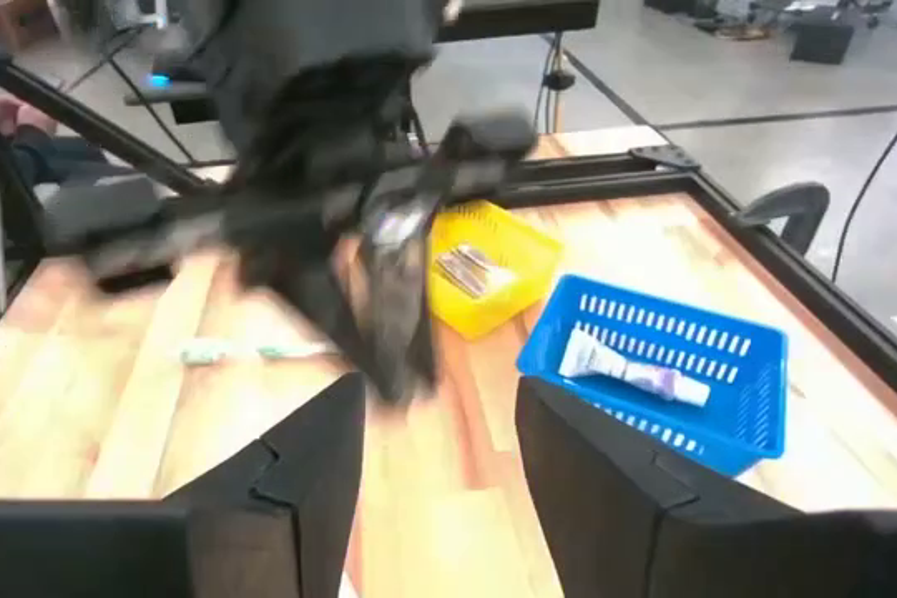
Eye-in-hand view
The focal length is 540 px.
Would a 88 cm advance of the TCP along its approach vector fall short of the pale wrapper at pixel (470, 271)? Reply YES or NO.
=> NO.
How far do I shift left or right to line up with the pale wrapper at pixel (470, 271)?
=> 5.2 cm to the right.
